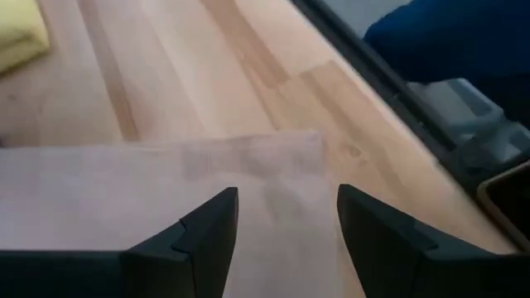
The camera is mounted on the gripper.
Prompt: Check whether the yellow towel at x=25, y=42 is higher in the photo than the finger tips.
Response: Yes.

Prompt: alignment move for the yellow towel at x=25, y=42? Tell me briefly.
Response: 172 millimetres to the left and 64 millimetres up, roughly.

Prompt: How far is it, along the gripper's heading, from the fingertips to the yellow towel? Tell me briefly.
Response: Roughly 95 millimetres.

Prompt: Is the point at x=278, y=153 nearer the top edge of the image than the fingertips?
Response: Yes.

